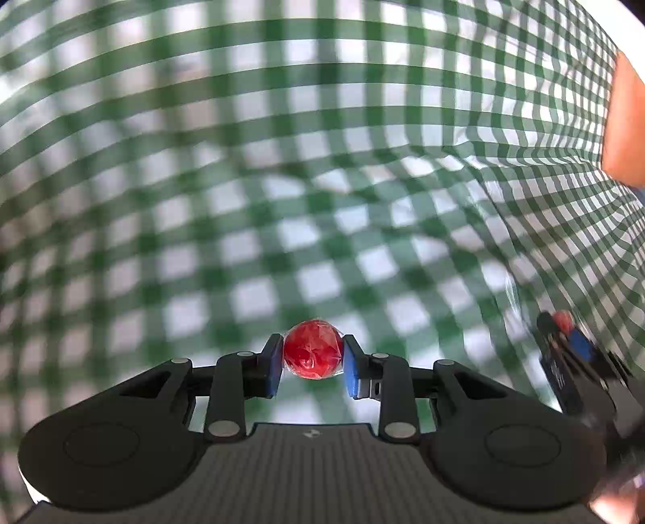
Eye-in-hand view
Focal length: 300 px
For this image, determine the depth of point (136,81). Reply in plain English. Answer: The camera is separated from point (136,81) by 0.22m.
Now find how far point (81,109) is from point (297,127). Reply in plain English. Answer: The distance from point (297,127) to point (81,109) is 0.25m.
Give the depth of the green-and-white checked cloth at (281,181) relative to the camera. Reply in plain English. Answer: The distance between the lens and the green-and-white checked cloth at (281,181) is 0.30m.
